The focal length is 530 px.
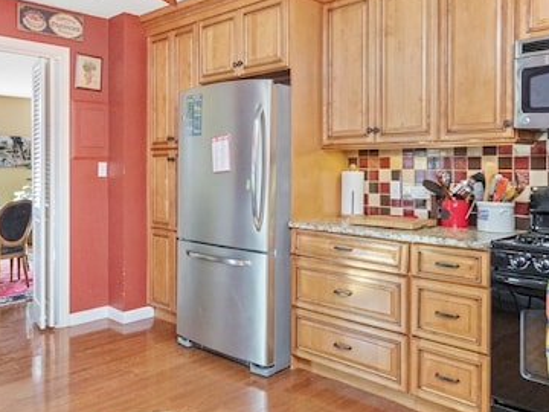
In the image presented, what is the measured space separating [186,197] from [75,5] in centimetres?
162

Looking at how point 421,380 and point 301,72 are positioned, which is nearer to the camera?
point 421,380

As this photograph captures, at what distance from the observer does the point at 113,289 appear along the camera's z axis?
4077 mm

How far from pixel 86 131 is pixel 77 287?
117 centimetres

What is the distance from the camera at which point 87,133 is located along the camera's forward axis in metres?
3.86

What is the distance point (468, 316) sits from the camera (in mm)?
2420

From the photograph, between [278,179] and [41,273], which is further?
[41,273]

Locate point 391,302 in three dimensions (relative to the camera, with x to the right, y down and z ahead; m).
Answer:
(0.56, 0.47, 2.67)

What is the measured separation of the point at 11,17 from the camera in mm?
3399

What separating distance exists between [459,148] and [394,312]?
1017mm

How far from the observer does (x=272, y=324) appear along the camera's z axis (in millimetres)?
3060

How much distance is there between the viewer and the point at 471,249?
2369 mm

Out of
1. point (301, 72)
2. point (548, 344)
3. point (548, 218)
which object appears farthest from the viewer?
point (301, 72)

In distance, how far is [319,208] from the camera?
329cm

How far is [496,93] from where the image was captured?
2.55 m

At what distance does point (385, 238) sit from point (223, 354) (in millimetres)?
1306

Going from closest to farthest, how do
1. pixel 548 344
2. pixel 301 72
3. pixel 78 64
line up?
pixel 548 344 < pixel 301 72 < pixel 78 64

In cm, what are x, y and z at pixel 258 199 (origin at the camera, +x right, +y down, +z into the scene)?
(-10, -4, 299)

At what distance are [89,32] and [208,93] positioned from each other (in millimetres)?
1323

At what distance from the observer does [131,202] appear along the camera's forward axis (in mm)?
3964

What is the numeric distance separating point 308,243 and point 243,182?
51 centimetres

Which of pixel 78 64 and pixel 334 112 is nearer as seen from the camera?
pixel 334 112

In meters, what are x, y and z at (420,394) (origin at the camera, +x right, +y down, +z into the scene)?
(0.68, 0.87, 2.61)
